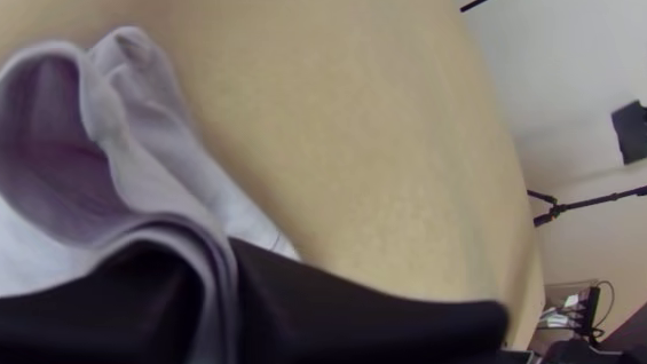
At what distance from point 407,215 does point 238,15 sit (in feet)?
0.751

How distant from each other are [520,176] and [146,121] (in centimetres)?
59.9

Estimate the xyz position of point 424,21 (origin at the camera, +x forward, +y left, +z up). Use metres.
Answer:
(0.459, -0.136, 0.194)

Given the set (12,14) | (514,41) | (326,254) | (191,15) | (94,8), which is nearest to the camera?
(12,14)

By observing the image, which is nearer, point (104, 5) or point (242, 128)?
point (104, 5)

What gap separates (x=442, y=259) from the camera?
1.323 feet

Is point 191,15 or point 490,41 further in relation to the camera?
point 490,41

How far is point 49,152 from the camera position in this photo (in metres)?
0.145

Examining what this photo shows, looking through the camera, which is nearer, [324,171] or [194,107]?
[194,107]

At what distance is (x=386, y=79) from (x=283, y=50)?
0.411 feet

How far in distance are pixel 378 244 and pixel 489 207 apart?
24.7 centimetres

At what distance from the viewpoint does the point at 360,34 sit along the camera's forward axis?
1.180ft

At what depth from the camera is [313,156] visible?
29.5 cm

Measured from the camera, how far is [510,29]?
5.244 feet

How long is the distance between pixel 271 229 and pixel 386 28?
0.858ft

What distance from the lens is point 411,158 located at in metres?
0.383

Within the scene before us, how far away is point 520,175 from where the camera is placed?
0.610 m

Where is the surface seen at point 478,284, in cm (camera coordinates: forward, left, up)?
(46.0, -20.0, -12.8)

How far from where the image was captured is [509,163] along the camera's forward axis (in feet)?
1.890

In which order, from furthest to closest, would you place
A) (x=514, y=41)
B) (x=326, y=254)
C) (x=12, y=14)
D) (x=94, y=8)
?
1. (x=514, y=41)
2. (x=326, y=254)
3. (x=94, y=8)
4. (x=12, y=14)

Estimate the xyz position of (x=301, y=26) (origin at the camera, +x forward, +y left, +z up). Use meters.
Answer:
(0.309, 0.014, 0.127)

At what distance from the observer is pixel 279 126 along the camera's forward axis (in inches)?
10.93

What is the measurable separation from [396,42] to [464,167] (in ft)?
0.555
